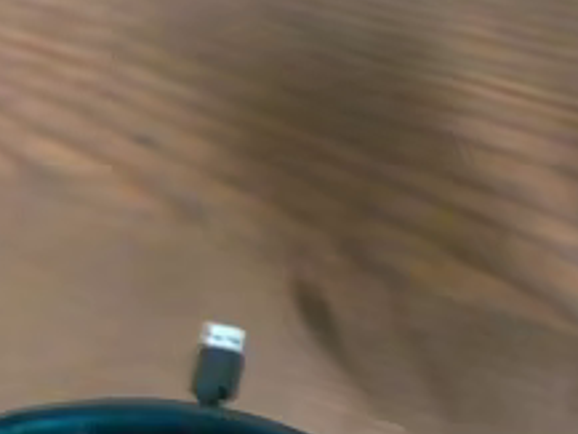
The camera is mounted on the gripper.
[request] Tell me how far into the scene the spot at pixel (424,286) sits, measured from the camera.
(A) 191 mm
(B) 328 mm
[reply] (B) 328 mm
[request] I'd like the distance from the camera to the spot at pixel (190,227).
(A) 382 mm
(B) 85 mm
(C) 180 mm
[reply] (A) 382 mm
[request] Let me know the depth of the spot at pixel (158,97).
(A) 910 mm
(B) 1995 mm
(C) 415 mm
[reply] (C) 415 mm
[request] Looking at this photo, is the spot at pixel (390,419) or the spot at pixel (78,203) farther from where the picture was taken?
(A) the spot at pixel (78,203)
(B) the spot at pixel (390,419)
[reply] (A) the spot at pixel (78,203)
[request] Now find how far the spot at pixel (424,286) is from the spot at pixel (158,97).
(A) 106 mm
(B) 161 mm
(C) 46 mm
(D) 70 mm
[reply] (B) 161 mm
